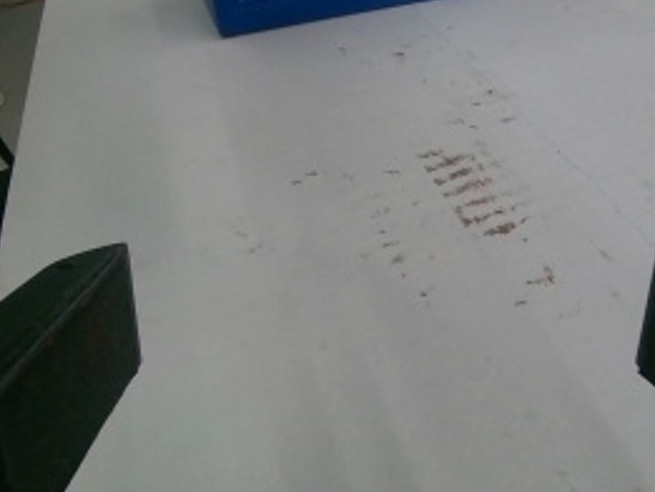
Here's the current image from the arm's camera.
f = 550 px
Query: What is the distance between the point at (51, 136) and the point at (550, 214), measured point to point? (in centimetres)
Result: Straight line: 30 cm.
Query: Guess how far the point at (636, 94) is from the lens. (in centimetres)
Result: That's 34 cm.
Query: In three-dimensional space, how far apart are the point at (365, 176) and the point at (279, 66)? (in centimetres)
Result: Around 14 cm.
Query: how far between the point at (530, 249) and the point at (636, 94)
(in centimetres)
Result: Estimated: 17 cm.
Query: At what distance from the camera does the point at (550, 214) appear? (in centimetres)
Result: The point at (550, 214) sits about 27 cm away.
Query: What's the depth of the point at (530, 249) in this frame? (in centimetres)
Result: The point at (530, 249) sits about 26 cm away.
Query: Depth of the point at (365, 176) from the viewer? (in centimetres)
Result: Its depth is about 30 cm.
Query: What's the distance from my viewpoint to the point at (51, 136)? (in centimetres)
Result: 34 cm, roughly.
